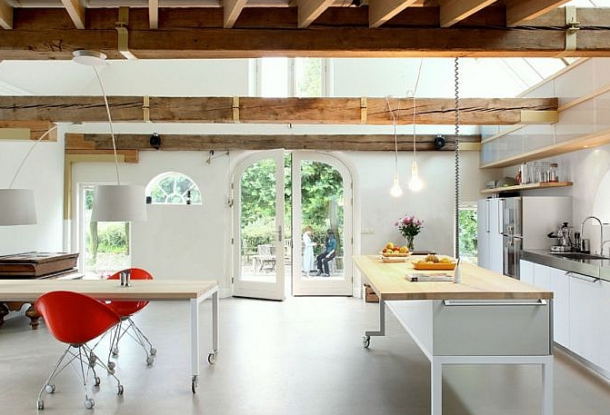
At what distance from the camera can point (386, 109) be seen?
6.70m

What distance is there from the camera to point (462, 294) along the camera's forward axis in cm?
369

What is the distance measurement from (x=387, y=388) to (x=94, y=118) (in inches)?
161

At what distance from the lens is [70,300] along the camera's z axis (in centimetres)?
442

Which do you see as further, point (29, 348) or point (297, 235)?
point (297, 235)

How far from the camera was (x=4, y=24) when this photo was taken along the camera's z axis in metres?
3.33

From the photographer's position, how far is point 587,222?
22.4 ft

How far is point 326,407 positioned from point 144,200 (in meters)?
2.03

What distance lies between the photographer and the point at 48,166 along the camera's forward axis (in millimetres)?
8787

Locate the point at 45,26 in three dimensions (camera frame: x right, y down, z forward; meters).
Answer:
(-1.49, -1.04, 3.48)

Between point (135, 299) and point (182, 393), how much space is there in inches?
31.8

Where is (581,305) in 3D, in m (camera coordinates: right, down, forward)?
(2.42, 0.86, 5.62)

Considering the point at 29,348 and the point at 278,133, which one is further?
the point at 278,133

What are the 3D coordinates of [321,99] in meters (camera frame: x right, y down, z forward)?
(0.17, -1.15, 6.60)

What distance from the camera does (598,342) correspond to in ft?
17.4

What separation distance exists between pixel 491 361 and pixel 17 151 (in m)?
6.54

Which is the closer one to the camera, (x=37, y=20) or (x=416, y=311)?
(x=37, y=20)

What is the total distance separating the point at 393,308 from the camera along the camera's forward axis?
17.9 feet

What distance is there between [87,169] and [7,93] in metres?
2.23

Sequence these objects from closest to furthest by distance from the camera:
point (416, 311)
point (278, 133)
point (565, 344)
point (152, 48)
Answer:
point (152, 48) < point (416, 311) < point (565, 344) < point (278, 133)

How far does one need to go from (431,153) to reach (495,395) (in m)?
5.63

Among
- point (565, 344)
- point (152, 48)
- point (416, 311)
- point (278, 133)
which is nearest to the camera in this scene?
point (152, 48)

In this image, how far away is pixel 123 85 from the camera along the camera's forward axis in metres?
9.59
